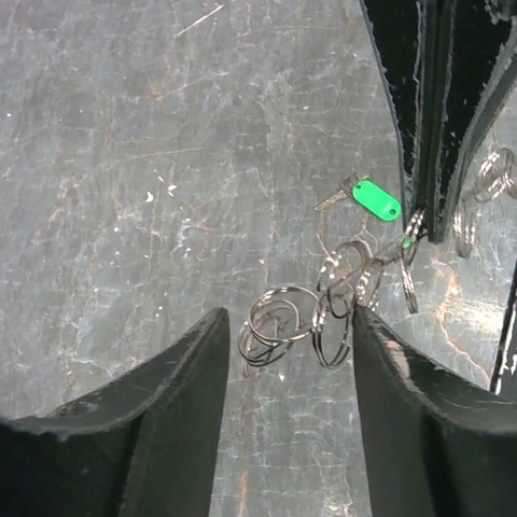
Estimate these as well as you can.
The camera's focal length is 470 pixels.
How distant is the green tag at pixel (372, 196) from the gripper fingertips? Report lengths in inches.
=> about 11.6 in
